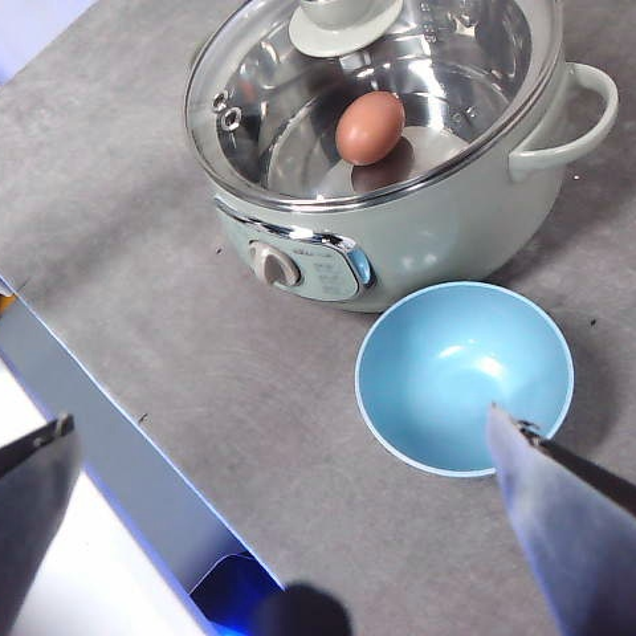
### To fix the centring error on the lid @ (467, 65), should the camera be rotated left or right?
Right

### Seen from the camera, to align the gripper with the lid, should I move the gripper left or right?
Right

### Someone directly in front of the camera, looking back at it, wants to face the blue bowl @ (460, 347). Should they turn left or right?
Left

